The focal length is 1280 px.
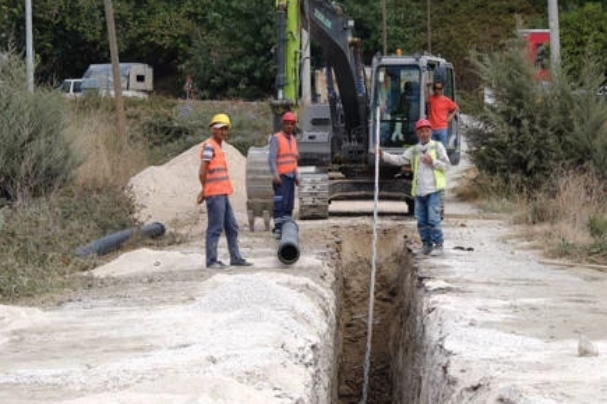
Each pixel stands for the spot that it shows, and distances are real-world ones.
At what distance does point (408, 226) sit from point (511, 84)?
5.79 metres

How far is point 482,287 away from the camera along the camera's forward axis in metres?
12.6

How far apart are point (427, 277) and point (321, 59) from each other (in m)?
11.4

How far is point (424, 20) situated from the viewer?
5721 cm

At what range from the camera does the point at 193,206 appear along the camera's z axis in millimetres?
23207

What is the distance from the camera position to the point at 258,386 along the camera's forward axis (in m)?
7.72

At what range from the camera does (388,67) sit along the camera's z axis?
20559mm

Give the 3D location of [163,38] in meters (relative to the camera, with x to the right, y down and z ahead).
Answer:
(-5.77, -6.79, 53.61)

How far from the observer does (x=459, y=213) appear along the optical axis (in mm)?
22028

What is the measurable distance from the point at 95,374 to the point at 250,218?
430 inches

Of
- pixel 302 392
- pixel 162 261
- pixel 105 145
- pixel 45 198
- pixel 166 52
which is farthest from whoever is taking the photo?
pixel 166 52

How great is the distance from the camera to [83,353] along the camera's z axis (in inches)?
355

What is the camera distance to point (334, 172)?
68.5ft

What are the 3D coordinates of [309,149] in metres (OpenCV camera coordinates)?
(0.09, -0.81, 19.80)

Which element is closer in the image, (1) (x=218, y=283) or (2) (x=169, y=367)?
(2) (x=169, y=367)

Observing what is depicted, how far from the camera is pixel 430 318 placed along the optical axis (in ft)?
35.5

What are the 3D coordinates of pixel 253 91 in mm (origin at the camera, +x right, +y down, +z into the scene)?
(-1925, -4272, 49559)

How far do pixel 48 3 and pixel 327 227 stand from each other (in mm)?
36159

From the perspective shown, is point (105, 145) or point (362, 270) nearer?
point (362, 270)

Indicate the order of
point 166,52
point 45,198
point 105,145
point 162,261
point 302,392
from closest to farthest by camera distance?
point 302,392 < point 162,261 < point 45,198 < point 105,145 < point 166,52

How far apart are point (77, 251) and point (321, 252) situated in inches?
121

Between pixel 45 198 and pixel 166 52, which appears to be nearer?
pixel 45 198

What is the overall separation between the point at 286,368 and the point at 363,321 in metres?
7.97
